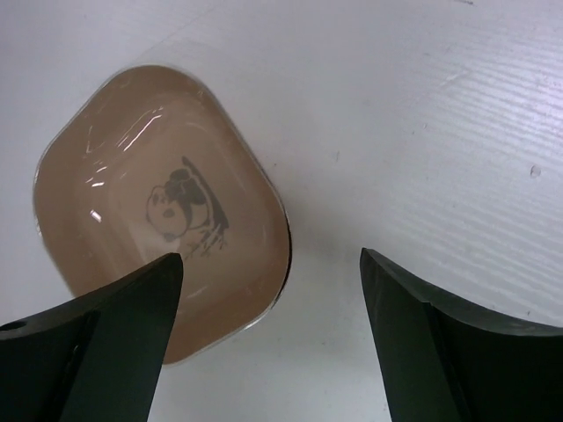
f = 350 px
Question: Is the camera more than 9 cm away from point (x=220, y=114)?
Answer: Yes.

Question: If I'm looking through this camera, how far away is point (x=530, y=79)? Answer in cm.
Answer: Roughly 14.5 cm.

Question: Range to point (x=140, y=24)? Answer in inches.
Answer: Roughly 7.9 in.

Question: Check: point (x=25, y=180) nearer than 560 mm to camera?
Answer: Yes.

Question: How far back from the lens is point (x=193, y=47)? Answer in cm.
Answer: Roughly 19.3 cm.

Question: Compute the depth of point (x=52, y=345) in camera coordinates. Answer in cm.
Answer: Roughly 6.5 cm.

